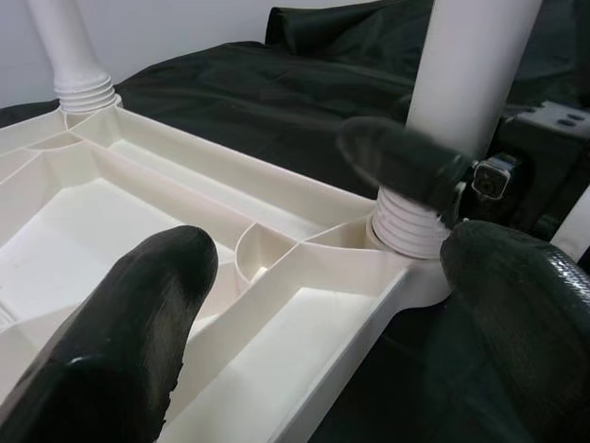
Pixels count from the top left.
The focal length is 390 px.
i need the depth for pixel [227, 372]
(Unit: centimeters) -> 15.9
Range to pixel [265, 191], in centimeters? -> 24.5
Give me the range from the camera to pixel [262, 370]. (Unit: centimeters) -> 15.8
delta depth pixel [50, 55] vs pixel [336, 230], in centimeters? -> 8.9
